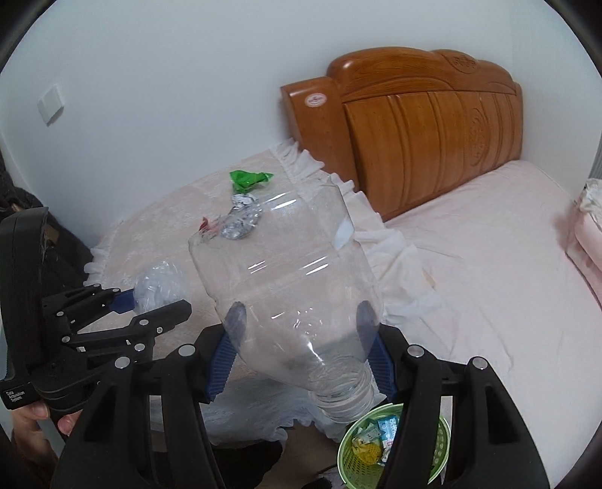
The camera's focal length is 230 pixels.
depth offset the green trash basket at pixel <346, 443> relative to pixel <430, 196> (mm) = -419
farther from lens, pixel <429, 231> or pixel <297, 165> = pixel <429, 231>
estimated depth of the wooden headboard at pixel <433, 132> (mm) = 608
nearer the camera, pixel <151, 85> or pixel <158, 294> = pixel <158, 294>
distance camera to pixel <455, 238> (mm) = 668
